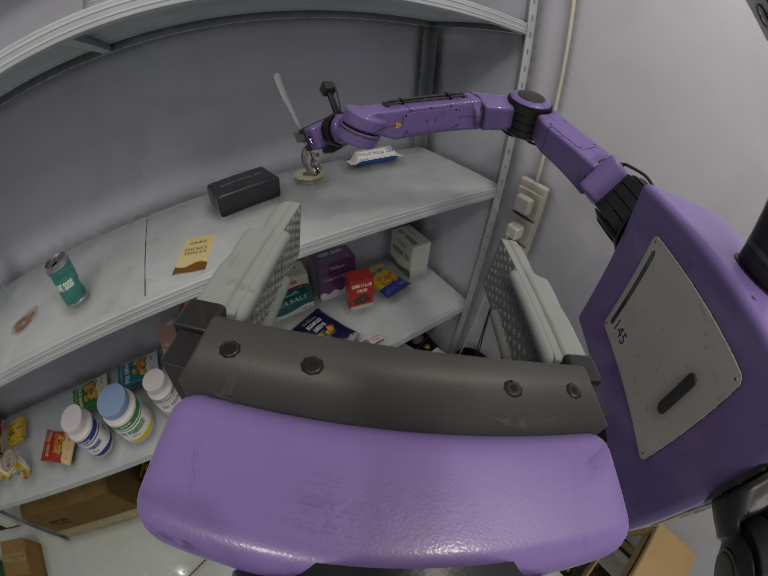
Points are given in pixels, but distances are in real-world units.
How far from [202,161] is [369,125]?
0.560 metres

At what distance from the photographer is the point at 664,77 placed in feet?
1.293

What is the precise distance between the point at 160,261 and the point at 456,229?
0.993 m

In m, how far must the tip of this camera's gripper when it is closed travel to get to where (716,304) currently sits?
0.278

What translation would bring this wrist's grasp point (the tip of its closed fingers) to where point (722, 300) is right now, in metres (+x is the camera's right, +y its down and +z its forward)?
(0.275, 0.031, 0.008)

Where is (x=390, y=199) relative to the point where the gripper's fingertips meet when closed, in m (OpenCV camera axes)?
(0.009, -0.201, 0.631)

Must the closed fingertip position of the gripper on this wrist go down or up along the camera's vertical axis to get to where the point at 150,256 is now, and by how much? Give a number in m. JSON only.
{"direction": "up", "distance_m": 0.049}

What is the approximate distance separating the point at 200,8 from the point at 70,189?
583 mm

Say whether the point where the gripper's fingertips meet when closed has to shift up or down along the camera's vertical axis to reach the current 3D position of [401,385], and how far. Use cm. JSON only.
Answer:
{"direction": "down", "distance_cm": 4.0}

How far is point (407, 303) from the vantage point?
48.19 inches

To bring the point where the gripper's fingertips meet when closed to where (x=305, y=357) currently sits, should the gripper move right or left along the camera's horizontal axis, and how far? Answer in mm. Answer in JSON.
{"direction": "left", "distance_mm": 23}

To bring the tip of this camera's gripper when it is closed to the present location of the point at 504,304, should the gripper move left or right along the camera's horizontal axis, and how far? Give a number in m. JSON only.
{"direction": "right", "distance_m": 0.045}

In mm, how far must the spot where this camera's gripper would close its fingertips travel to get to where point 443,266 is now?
1220

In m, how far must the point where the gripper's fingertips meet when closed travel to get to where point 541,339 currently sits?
0.081

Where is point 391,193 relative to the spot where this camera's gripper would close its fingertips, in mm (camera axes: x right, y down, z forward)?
(12, -225, 658)

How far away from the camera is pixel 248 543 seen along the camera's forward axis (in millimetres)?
33

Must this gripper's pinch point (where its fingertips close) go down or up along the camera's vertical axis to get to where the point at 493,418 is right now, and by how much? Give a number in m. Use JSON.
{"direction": "down", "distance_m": 0.047}

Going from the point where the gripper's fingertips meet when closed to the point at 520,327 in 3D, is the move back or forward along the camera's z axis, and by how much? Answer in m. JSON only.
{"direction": "back", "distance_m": 0.038}

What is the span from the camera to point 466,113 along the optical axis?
0.522m

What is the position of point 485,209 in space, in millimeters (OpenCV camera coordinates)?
(345, -267, 1033)
